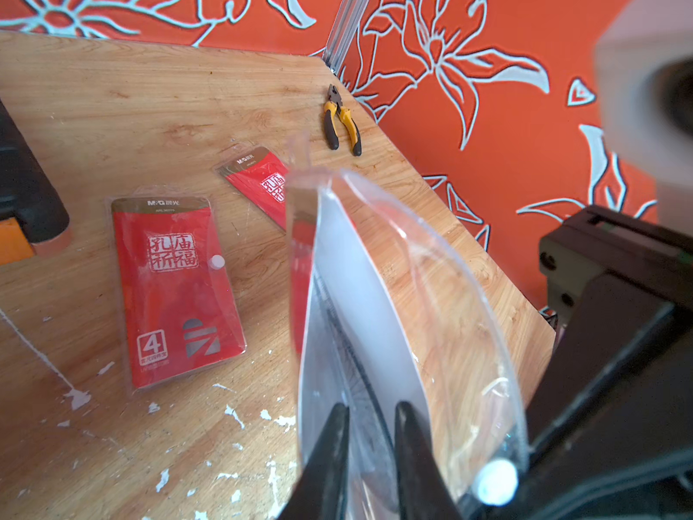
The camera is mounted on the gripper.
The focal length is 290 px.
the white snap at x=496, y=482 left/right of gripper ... right
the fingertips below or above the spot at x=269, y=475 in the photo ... above
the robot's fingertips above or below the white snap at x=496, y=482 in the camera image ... above
